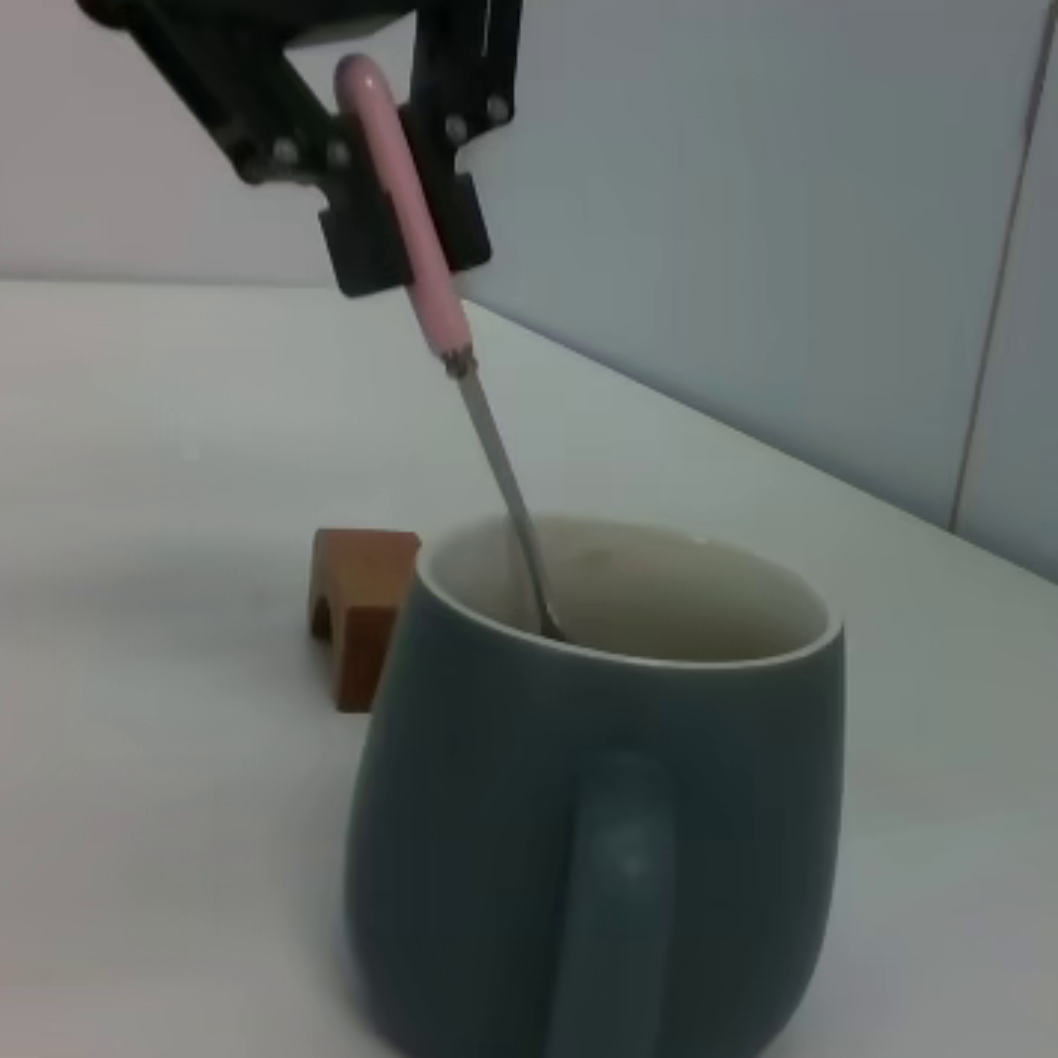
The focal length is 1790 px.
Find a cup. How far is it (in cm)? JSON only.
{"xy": [595, 818], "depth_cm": 28.5}
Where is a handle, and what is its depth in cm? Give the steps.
Position in the image: (610, 985)
Edge pixels: (563, 947), (662, 963)
Apparent span = sqrt((662 - 563)^2 + (963 - 947)^2) = 100 px
True span: about 1.5 cm
Depth = focal length * true span / apparent span = 1790 * 1.5 / 100 = 26.9 cm
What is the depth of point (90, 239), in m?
0.906
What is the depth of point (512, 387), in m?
0.844
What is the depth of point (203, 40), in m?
0.355
